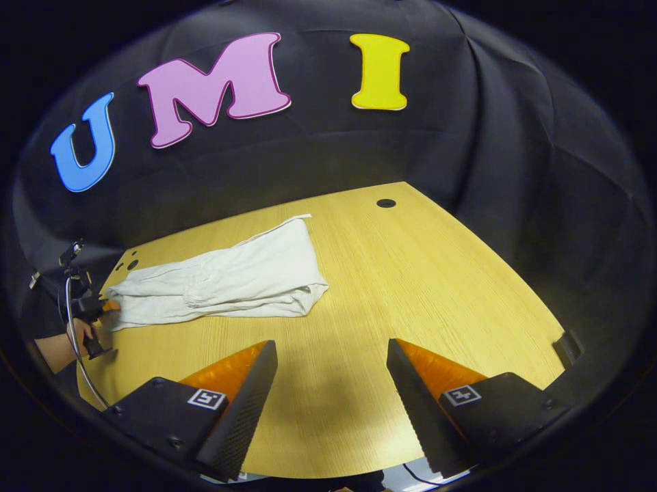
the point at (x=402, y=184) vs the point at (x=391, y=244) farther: the point at (x=402, y=184)
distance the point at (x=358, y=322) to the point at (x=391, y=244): 0.22 meters
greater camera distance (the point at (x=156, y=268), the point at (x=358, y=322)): the point at (x=156, y=268)
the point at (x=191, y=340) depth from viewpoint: 0.31 meters
